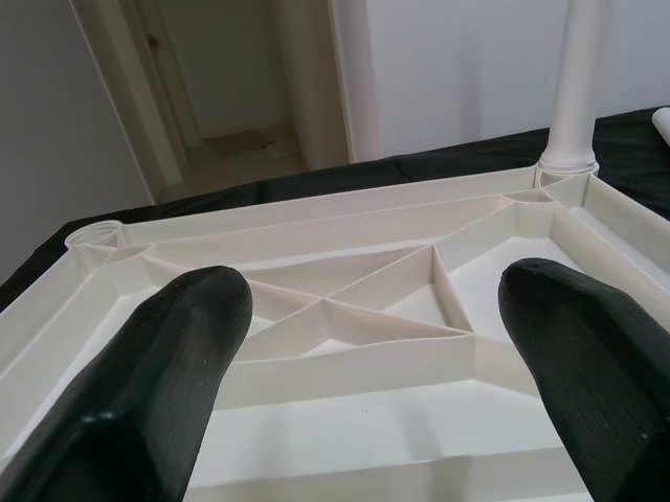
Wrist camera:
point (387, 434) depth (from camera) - 20 centimetres.
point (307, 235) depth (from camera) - 35 centimetres.
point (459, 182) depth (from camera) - 40 centimetres.
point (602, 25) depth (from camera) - 32 centimetres.
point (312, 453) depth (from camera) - 19 centimetres.
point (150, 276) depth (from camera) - 33 centimetres.
